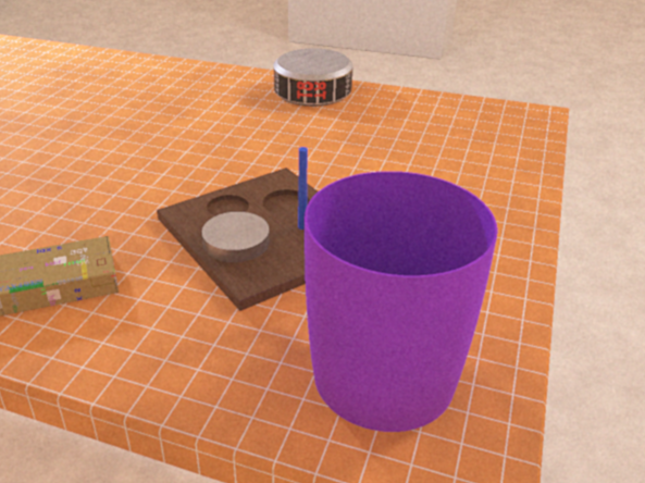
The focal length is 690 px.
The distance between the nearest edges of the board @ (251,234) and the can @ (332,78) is 142 millimeters.
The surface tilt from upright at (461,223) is 1°.
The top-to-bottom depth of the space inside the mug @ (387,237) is 110 millimeters.
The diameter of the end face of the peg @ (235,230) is 49 millimeters.
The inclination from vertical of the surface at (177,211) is 90°.
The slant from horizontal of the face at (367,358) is 87°.
